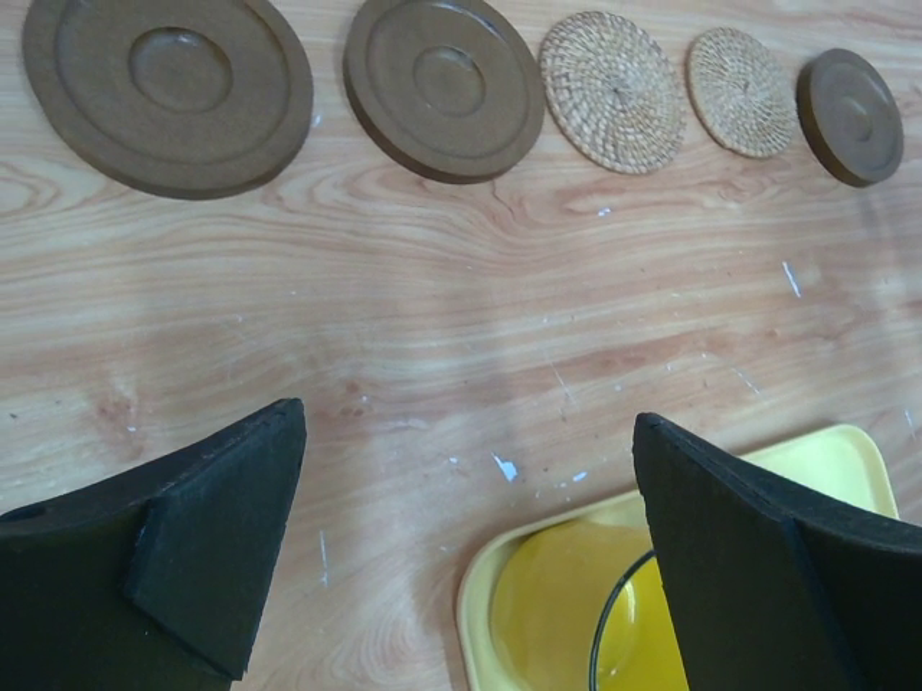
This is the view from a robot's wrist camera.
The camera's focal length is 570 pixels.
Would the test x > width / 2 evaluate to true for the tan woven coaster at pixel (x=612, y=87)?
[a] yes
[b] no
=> [a]
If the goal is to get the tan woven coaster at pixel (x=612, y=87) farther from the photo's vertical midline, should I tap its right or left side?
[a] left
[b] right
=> [a]
